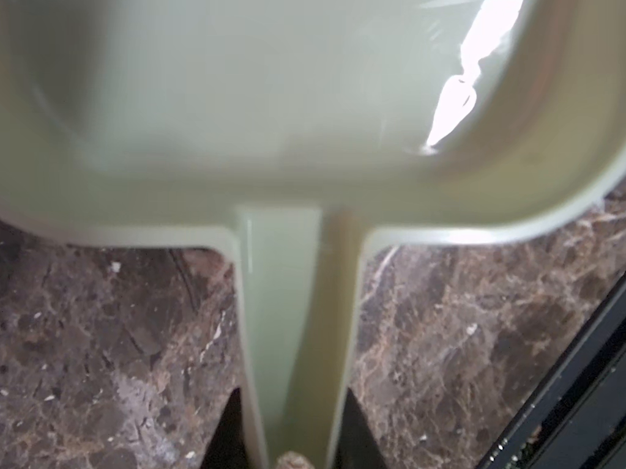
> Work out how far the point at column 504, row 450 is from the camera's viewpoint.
17.5 centimeters.
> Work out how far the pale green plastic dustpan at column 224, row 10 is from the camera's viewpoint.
7.5 centimeters.
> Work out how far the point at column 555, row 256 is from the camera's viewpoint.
13.7 centimeters.
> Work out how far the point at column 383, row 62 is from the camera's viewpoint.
8.0 centimeters.
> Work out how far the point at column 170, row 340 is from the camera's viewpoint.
13.4 centimeters.
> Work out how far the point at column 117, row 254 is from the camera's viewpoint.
11.8 centimeters.
